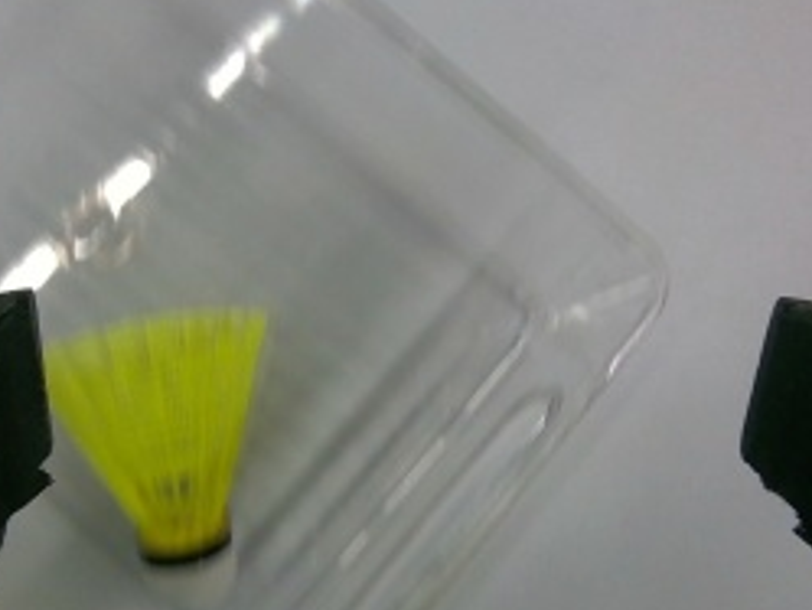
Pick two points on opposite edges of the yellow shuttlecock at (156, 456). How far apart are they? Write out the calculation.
True span: about 7.3 cm
Edge pixels: (156, 318), (156, 562)
Apparent span = 562 - 318 = 244 px
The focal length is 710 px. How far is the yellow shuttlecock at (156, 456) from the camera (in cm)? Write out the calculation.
Distance from the camera = focal length * true span / apparent span = 710 * 7.3 / 244 = 21.2 cm
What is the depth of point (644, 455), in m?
0.231
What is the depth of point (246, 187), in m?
0.233
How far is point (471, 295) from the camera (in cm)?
23.3
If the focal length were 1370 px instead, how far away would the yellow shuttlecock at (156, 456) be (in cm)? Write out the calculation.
Distance from the camera = focal length * true span / apparent span = 1370 * 7.3 / 244 = 41.0 cm
